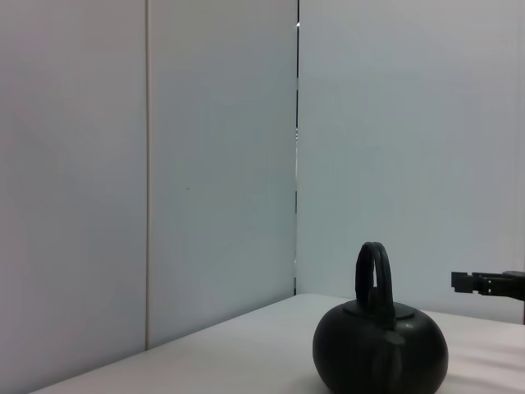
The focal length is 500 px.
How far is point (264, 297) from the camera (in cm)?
90.0
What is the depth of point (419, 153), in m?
0.873
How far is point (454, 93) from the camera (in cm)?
84.2
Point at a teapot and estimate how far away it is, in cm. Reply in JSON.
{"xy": [379, 354], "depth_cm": 43.6}
